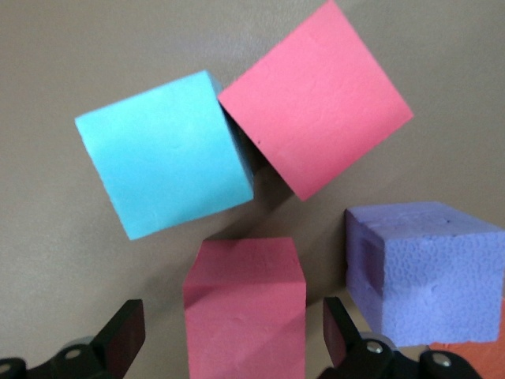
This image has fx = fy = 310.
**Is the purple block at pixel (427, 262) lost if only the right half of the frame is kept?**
No.

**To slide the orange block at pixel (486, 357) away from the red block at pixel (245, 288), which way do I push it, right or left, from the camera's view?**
Right.

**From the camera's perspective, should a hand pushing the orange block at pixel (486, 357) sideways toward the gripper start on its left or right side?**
Right.

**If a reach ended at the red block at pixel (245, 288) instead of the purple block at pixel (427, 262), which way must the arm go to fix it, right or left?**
Right.

